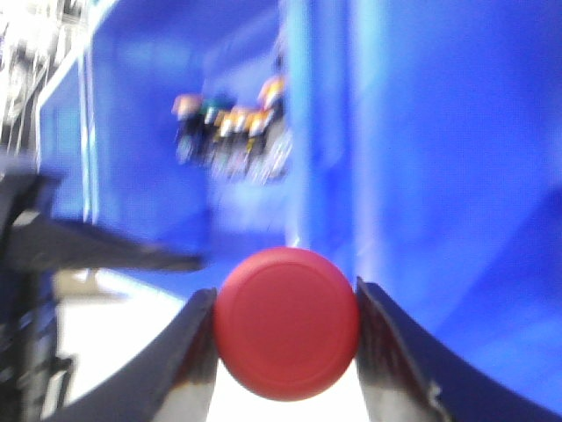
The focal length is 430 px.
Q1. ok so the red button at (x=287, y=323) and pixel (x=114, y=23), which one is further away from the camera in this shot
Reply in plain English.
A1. My answer is pixel (x=114, y=23).

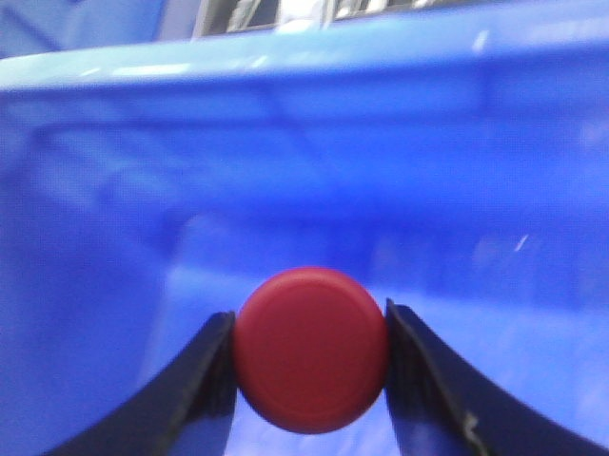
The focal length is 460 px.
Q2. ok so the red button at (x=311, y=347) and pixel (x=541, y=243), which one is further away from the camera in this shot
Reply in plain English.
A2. My answer is pixel (x=541, y=243).

